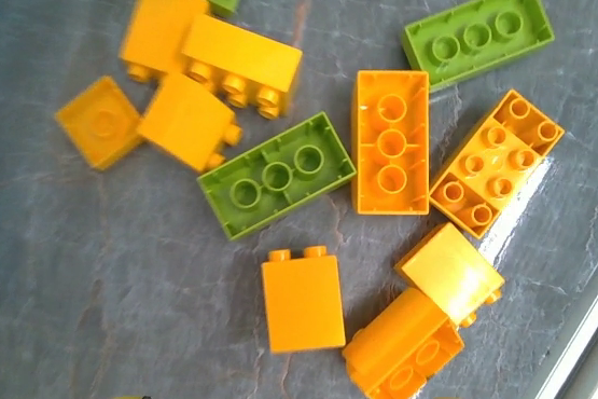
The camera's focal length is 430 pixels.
> Assess: is the orange lego at x=390, y=97 narrow enough for a finger spread of 0.06 m?
[A] Yes
[B] No
A
> To reach the hollow orange brick at x=484, y=175, does the orange lego at x=390, y=97 need to go left or right, judging by the image?
[A] right
[B] left
A
> With an aperture of 0.02 m, is the gripper too narrow for the green brick at x=304, y=162?
[A] No
[B] Yes
B
> If the robot picked up the hollow orange brick at x=484, y=175, which horizontal direction would it need to carry it to reach the green brick at x=304, y=162?
[A] left
[B] right
A
> In the image, should the orange lego at x=390, y=97 move up or down to reach the hollow orange brick at x=484, y=175?
[A] up
[B] down
B
